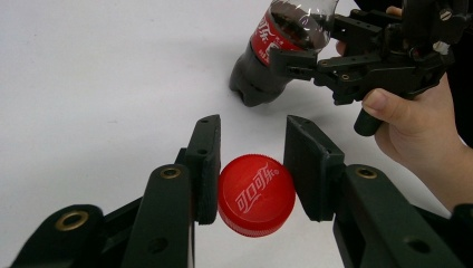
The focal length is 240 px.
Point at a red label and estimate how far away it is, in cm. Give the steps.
Pixel: (268, 38)
Edge pixels: (256, 54), (280, 34)
Size in pixels = √((280 − 256)² + (54 − 34)²) = 31 px
True size ≈ 2.9 cm
Depth = focal length × true size / size in pixels = 240 × 2.9 / 31 = 22.5 cm
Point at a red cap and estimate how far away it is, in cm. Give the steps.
Pixel: (257, 192)
Edge pixels: (257, 154), (257, 236)
Size in pixels = 236 − 154 = 82 px
True size ≈ 3.1 cm
Depth = focal length × true size / size in pixels = 240 × 3.1 / 82 = 9.1 cm
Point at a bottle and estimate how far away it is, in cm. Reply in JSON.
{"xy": [296, 24], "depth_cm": 20.4}
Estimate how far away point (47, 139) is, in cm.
18.6
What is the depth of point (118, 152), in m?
0.20
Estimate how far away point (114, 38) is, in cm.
24.6
